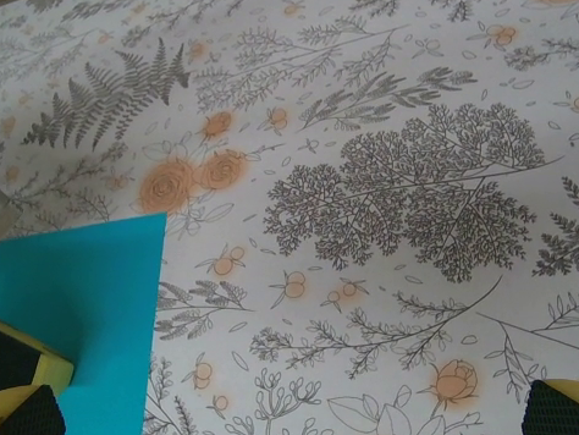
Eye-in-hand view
Give me the range from the camera to the point at column 557, row 93. [centimetres]
Somewhere near 26.1 cm.

Quick one: depth of the point at column 324, row 3, in centimetres?
35.1 cm, roughly.

Determine whether the point at column 172, row 26 is positioned farther from the camera than the point at column 148, row 251. Answer yes or no.
yes

Distance, the point at column 18, row 240 to the point at column 148, row 251, in centimetres?
That's roughly 11.7 cm.

More than 60 cm between the camera and the point at column 193, row 76? Answer yes or no.
no

Depth comparison between the point at column 18, row 240 and the point at column 80, row 363: which is farther?
The farther one is the point at column 18, row 240.

